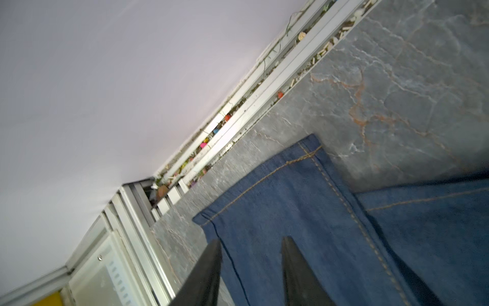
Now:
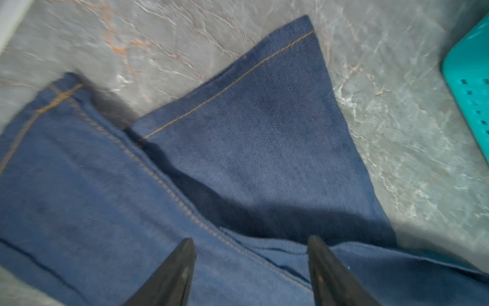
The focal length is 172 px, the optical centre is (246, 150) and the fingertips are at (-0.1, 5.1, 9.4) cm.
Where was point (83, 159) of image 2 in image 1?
[305, 208]
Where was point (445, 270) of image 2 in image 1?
out of view
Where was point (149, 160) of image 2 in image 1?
[375, 233]
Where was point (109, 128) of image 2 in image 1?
[343, 192]
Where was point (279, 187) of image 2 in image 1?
out of view
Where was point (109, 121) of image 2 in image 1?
[343, 187]
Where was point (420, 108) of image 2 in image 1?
out of view
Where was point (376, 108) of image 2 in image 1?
out of view
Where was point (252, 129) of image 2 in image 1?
out of view
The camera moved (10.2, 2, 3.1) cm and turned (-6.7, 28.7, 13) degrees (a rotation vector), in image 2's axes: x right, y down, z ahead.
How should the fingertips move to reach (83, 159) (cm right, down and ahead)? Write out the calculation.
In image 1: (305, 208)
Lens distortion: small
Without the rotation = (305, 208) rotated by (6.7, -28.7, -13) degrees = (225, 180)
Shift in x = 225 - 83 = 142 px
Pixels from centre = 225 - 246 = -21 px
Depth = (focal length * move right - pixels from centre * move ahead) / shift = (172 * 10.2 - (-21) * 3.1) / 142 = (1754.4 - (-65.1)) / 142 = 1819.5 / 142 = 12.8 cm
Right of the camera = (x - centre x) * depth / focal length = (83 - 246) * 12.8 / 172 = -12.1 cm
Down from the camera = (y - centre y) * depth / focal length = (159 - 150) * 12.8 / 172 = 0.7 cm
Offset = (right, down, depth) - fingertips = (-12.1, 0.7, 12.8) - (-0.1, 5.1, 9.4) = (-12.0, -4.4, 3.4) cm
Between the fingers? no
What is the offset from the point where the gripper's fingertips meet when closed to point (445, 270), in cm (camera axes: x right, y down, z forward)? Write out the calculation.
In image 1: out of view, so can't triangulate
Depth by eye: about 17.8 cm
Right of the camera: about 20.7 cm
Down from the camera: about 11.6 cm
Offset = (right, down, depth) - fingertips = (20.7, 11.6, 17.8) - (-0.1, 5.1, 9.4) = (20.8, 6.5, 8.4) cm
Between the fingers? no
